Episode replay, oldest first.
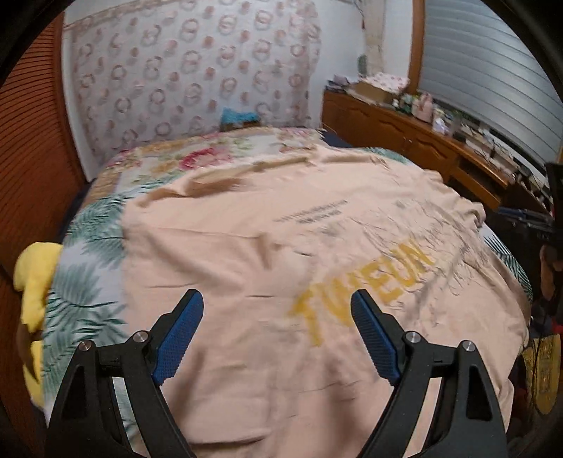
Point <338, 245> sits 21.9 cm from the camera.
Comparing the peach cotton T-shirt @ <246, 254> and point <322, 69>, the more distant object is point <322, 69>.
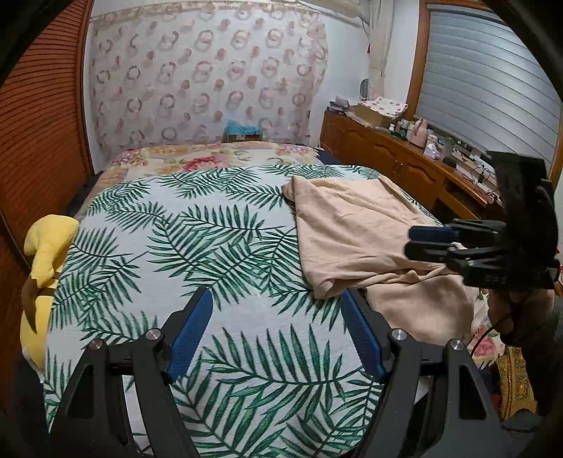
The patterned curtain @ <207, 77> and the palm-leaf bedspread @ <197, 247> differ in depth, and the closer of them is the palm-leaf bedspread.
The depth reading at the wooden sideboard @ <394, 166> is 140.0 cm.
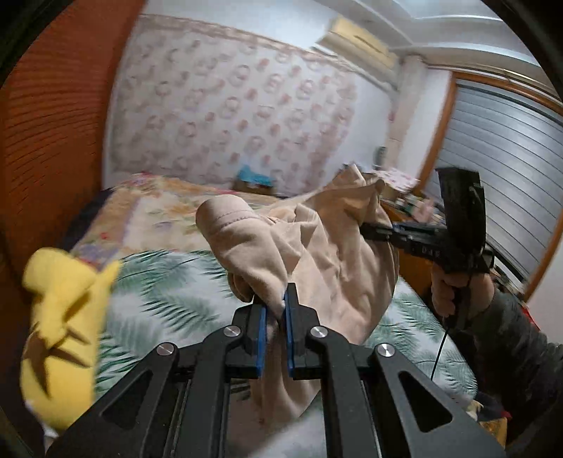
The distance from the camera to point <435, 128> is 148.9 cm.
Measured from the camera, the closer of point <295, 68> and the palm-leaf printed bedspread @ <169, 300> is the palm-leaf printed bedspread @ <169, 300>.
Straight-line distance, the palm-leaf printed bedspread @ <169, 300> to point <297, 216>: 22.7 cm.
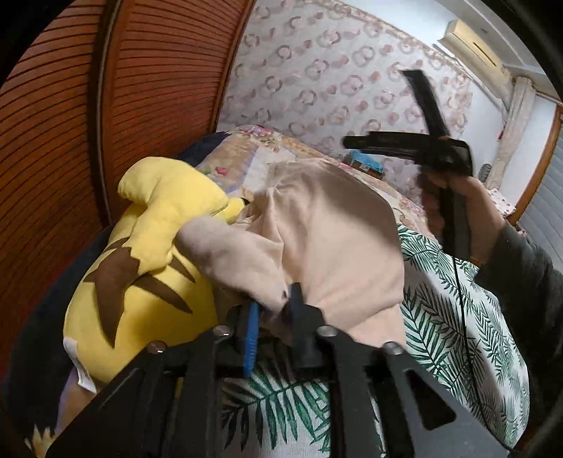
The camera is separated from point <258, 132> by 111.0 cm.
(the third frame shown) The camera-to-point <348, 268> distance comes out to 19.0 cm.
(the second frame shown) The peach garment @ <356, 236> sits 29.2 cm from the camera.
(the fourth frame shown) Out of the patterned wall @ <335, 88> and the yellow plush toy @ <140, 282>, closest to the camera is the yellow plush toy.
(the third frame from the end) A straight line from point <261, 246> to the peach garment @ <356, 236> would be 13.3 cm long.
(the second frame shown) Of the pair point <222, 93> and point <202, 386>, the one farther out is point <222, 93>.
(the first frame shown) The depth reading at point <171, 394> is 10.9 cm.
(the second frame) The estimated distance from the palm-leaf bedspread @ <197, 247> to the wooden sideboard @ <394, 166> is 160.7 cm.
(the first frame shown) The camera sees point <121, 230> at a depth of 22.3 cm.
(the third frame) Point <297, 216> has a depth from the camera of 19.2 cm.
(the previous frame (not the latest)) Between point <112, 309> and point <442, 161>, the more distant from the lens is point <442, 161>.
